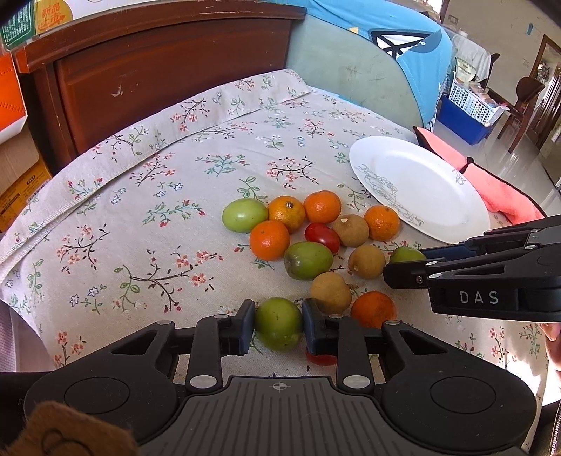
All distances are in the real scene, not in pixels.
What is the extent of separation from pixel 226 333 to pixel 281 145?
25.5 cm

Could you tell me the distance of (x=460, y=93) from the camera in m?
1.232

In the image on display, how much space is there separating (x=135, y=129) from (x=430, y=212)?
34.9 cm

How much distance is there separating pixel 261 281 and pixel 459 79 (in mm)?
1914

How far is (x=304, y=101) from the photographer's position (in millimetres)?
432

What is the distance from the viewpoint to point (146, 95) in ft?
0.831

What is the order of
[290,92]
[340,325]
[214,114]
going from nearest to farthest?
[340,325], [214,114], [290,92]

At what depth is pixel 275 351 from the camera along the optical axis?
0.158 m

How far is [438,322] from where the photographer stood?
0.184m

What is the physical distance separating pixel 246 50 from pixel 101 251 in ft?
1.241

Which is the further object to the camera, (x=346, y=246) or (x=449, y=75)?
(x=449, y=75)

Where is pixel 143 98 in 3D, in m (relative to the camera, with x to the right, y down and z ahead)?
(-0.168, -0.176, 0.253)

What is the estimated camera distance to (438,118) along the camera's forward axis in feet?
4.879

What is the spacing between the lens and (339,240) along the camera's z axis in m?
0.208

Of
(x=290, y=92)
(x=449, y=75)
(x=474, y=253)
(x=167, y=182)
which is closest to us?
(x=474, y=253)

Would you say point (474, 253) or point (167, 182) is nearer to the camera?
point (474, 253)

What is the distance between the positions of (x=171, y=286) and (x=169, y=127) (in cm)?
20.4

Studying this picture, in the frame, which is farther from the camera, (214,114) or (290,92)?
(290,92)

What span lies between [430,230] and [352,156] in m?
0.125

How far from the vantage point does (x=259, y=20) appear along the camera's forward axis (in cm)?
31.8

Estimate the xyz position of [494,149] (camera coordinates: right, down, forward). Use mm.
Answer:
(1784, -777, 1537)

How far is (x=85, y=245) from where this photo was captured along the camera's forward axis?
0.183 m

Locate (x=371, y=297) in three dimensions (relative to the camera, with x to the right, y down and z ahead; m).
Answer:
(0.057, 0.035, 0.157)
